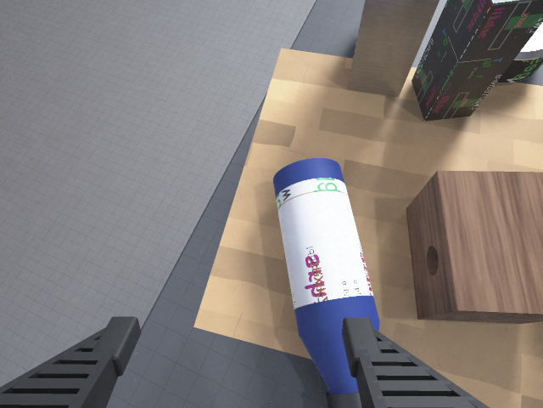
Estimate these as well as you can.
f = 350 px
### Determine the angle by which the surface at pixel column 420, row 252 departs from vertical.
Approx. 0 degrees

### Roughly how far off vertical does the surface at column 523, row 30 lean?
Approx. 0 degrees

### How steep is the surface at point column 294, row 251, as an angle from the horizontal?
Approx. 51 degrees

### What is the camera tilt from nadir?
Approx. 23 degrees

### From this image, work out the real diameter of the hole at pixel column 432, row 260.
Approx. 1.8 centimeters

